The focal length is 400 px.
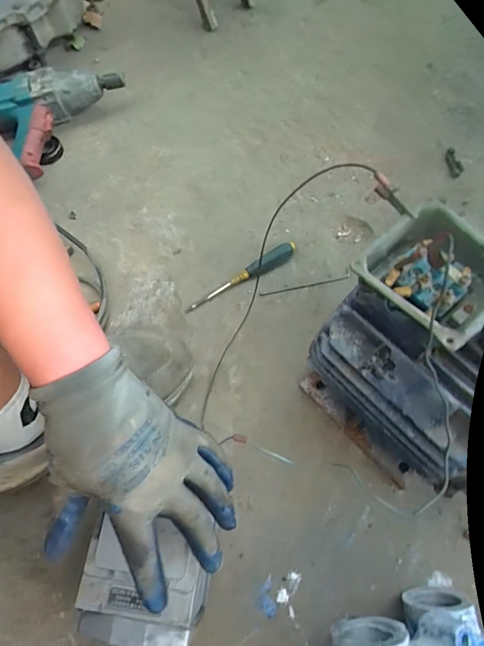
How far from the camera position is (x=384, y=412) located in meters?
0.384

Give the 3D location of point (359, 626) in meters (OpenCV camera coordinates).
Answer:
(0.108, 0.277, 0.365)

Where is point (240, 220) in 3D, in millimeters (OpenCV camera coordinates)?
(-2, -166, 648)

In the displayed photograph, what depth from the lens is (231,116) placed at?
2.482 feet

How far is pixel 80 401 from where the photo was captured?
28.4cm

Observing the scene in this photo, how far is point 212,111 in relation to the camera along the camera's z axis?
730 millimetres

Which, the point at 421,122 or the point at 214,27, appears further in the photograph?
the point at 214,27

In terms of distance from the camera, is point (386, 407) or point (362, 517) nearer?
point (386, 407)

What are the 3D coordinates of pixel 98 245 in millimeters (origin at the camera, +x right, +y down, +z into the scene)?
(-232, -125, 646)

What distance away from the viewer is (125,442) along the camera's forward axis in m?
0.293

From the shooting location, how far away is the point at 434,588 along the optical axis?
43.0 cm

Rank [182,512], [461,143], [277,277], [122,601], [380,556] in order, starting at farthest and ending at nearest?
[461,143] > [277,277] > [380,556] > [122,601] > [182,512]

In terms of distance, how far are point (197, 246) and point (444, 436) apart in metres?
0.435

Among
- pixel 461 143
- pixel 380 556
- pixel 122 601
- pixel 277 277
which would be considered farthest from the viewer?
pixel 461 143

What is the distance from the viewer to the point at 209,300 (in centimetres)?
58.4

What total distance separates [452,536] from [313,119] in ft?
2.305

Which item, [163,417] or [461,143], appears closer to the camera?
[163,417]

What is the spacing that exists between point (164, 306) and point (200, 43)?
2.287ft

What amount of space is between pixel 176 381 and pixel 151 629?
24.9 cm

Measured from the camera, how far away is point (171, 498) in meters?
0.297

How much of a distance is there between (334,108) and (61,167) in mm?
514

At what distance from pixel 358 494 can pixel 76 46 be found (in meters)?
1.076

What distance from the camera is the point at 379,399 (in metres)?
0.380
